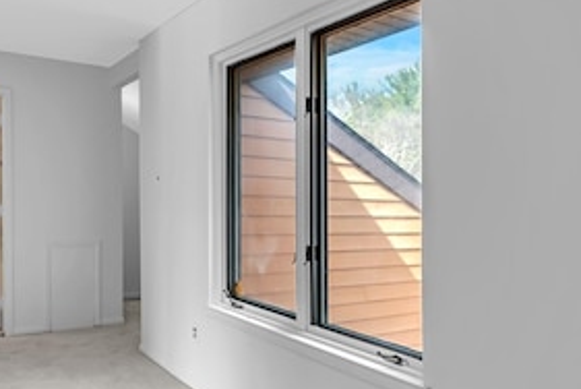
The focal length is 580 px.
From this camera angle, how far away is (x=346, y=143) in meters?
2.63

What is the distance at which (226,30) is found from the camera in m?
3.16

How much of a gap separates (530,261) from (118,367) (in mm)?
2977

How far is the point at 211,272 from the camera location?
3.31 meters

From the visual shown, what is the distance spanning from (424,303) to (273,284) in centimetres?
110

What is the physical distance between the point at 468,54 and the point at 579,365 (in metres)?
0.97

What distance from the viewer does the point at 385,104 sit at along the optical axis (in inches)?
96.2

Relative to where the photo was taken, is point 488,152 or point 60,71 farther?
point 60,71

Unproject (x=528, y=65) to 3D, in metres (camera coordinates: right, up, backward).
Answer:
(0.66, 0.37, -1.78)

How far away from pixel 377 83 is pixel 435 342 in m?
1.07

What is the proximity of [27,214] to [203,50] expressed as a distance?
2.47 m

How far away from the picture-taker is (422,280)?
2090mm

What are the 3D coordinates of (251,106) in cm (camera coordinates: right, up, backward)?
(-24, 48, -320)

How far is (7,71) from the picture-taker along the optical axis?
15.2ft

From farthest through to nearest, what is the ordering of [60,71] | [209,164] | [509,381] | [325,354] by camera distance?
[60,71] → [209,164] → [325,354] → [509,381]

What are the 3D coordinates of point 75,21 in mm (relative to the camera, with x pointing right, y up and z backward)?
(-1499, 1192, -3833)

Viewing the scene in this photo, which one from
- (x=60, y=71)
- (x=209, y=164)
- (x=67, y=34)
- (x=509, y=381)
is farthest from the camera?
(x=60, y=71)

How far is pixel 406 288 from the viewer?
7.73 feet

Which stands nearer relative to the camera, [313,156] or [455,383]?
[455,383]

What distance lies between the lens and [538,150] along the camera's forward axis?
5.75 feet

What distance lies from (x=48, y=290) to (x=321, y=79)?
340 centimetres

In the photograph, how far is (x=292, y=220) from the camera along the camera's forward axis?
2.84 metres

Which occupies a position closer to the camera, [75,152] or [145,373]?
[145,373]
